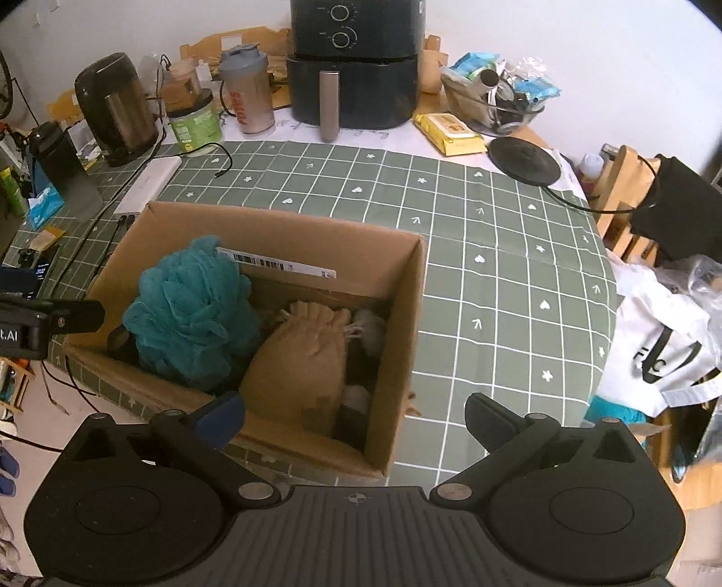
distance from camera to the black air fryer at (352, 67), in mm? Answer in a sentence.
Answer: The estimated depth of the black air fryer at (352, 67) from the camera is 472 millimetres.
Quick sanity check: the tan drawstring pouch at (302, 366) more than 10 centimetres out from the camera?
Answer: Yep
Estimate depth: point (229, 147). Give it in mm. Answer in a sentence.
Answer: In this image, the depth of point (229, 147) is roughly 587 millimetres.
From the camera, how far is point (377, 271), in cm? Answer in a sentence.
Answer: Relative to the camera, point (377, 271) sits at a depth of 27.7 centimetres.
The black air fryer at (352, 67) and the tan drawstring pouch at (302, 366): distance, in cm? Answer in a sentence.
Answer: distance from the black air fryer at (352, 67) to the tan drawstring pouch at (302, 366) is roughly 50.1 centimetres
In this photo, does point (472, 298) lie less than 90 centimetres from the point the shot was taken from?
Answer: Yep
